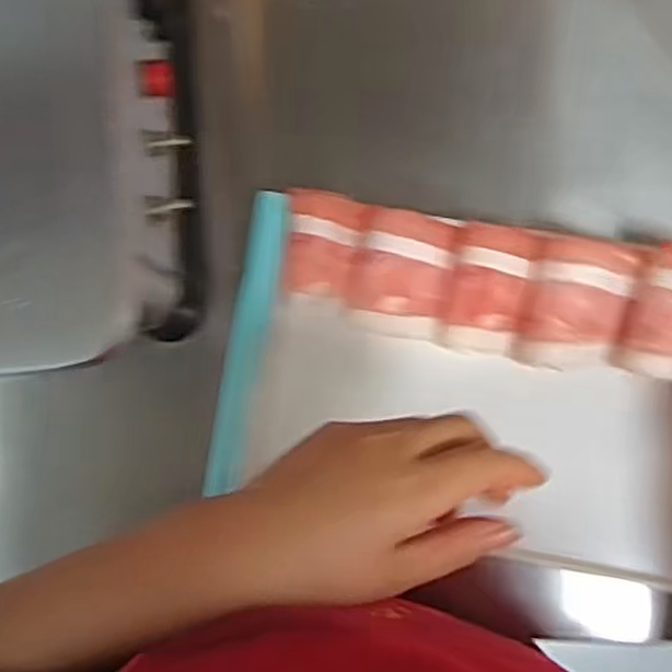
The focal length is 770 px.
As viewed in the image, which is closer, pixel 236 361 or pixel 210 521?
pixel 210 521

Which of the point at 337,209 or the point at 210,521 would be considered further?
the point at 337,209

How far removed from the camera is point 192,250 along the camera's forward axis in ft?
1.922

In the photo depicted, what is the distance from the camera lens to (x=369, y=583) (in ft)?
0.936

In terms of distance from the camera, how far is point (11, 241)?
28.3cm

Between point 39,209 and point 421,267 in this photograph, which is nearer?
point 39,209

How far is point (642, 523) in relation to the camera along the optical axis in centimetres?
45.2

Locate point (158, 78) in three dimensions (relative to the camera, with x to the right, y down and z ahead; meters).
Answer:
(-0.094, -0.134, 0.414)

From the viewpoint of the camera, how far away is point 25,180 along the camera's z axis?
0.282 meters

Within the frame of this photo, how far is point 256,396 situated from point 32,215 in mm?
223

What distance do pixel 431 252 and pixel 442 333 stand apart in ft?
0.159

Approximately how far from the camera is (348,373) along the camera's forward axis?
1.563 feet

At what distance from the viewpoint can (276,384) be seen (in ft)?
1.577

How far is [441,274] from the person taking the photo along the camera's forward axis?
1.540ft

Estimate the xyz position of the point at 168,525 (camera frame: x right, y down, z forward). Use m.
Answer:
(-0.072, 0.081, 0.317)

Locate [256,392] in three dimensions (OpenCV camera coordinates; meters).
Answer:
(-0.051, 0.036, 0.482)

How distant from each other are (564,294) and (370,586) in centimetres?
23.4

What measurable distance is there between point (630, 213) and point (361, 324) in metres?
0.232

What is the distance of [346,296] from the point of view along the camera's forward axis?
47.6cm

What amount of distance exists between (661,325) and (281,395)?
0.730 ft

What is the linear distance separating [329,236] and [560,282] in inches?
5.45
